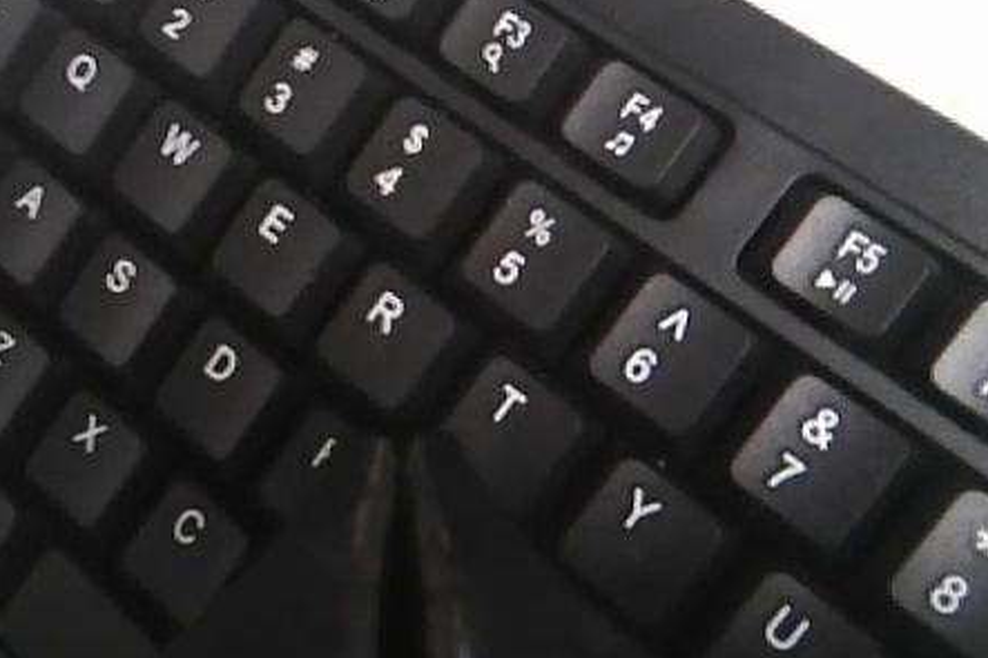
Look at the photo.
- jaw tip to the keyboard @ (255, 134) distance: 2.4 inches
